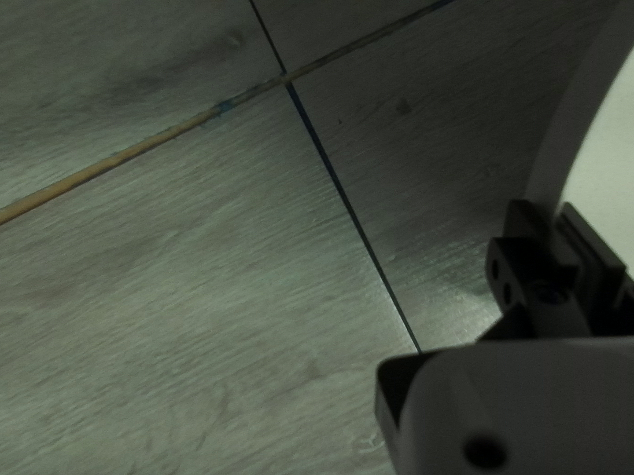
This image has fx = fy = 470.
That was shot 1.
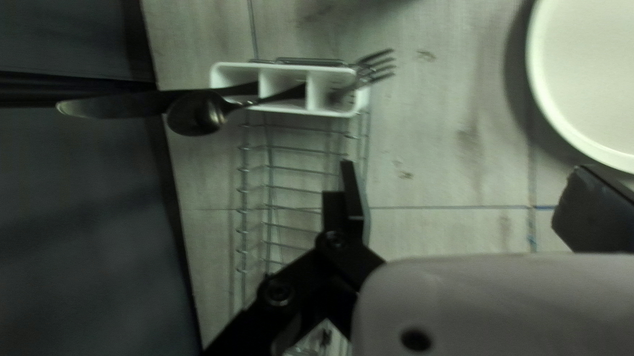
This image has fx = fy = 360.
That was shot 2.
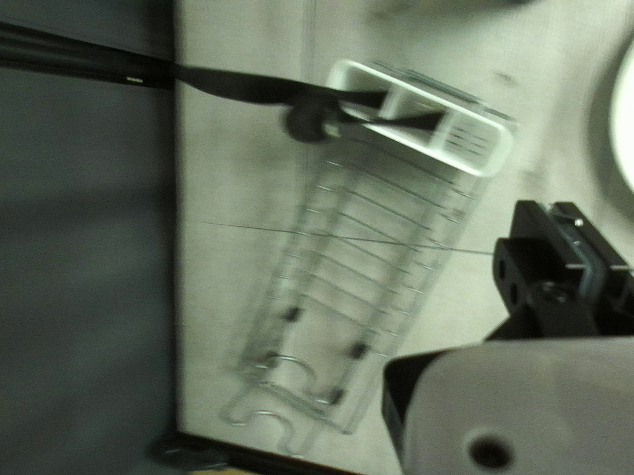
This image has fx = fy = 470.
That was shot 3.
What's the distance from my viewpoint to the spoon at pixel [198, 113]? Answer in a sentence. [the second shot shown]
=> The spoon at pixel [198, 113] sits about 35.2 centimeters away.
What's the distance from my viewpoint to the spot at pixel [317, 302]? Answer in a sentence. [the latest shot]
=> It's roughly 58.0 centimeters from the lens.
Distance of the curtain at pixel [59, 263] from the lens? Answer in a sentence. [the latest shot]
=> That's 48.5 centimeters.
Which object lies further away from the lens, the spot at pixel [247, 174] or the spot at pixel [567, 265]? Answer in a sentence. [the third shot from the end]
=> The spot at pixel [247, 174] is deeper.
